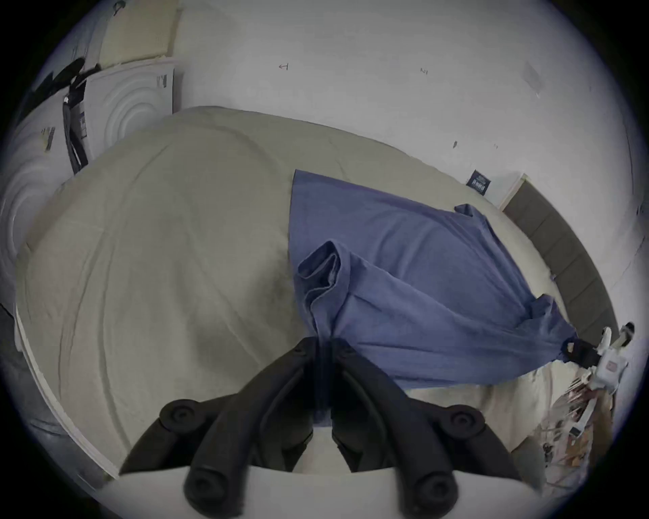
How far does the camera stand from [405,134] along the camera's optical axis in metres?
0.799

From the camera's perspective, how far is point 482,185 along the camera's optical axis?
2.989 feet

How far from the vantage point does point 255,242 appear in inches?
8.20

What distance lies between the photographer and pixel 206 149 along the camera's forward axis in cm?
32.8

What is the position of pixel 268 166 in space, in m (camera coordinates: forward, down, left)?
(0.327, -0.179, 0.106)

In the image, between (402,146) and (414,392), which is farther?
(402,146)

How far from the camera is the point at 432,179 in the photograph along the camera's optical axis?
2.089 feet

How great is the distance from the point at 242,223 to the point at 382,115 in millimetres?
932

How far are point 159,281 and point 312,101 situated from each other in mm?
984

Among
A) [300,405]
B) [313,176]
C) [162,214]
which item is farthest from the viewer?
[313,176]

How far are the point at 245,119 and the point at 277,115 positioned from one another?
0.983 feet

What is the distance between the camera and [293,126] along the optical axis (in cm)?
60.2

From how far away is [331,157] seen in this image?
43.7cm

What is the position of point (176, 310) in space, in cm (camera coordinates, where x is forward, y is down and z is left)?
(13.9, 4.7, 13.7)

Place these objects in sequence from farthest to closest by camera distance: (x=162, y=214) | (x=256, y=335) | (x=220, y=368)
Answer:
1. (x=162, y=214)
2. (x=256, y=335)
3. (x=220, y=368)

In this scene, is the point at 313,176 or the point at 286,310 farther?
the point at 313,176

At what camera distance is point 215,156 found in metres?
0.315

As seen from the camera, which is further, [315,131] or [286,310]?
[315,131]

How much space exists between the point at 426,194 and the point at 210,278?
545 millimetres

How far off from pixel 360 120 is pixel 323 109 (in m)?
0.188

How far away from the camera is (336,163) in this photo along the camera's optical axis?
41.7cm

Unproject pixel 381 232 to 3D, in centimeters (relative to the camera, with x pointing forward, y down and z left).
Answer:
(26.5, -3.9, -8.1)

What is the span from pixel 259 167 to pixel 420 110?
2.998 ft
